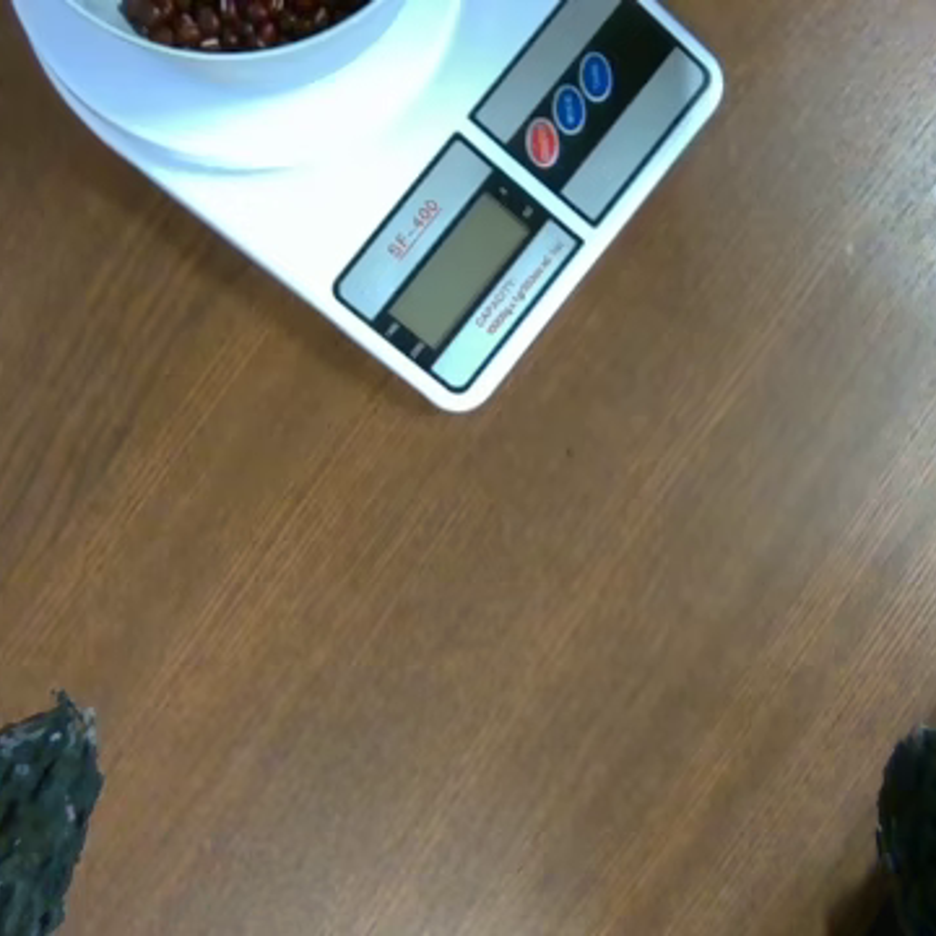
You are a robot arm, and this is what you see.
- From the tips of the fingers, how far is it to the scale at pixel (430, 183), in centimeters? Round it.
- 22 centimeters.
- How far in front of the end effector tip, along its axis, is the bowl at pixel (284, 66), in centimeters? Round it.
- 18 centimeters.
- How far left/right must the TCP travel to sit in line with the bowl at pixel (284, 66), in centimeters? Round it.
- Left by 6 centimeters.
